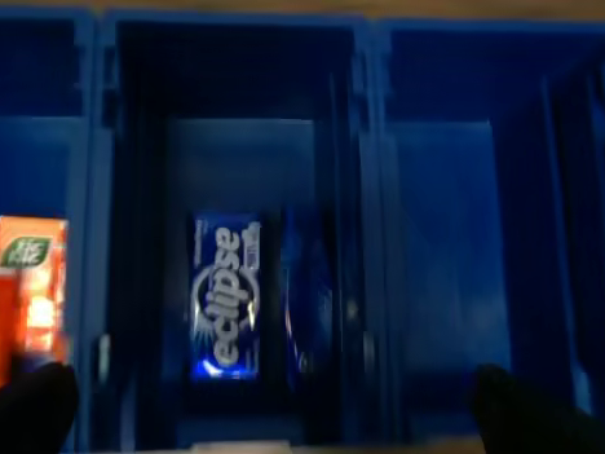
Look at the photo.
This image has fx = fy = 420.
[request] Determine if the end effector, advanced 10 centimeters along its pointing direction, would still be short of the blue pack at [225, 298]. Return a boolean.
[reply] false
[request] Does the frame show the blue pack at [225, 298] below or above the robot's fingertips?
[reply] In the frame, the blue pack at [225, 298] is above the robot's fingertips.
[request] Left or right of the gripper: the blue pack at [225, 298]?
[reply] I'd say left.
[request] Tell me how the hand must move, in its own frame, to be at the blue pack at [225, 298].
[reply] Shift 2.6 centimeters to the left, 4.1 centimeters down and 8.1 centimeters forward.
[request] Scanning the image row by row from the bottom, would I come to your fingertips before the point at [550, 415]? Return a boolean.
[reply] False.
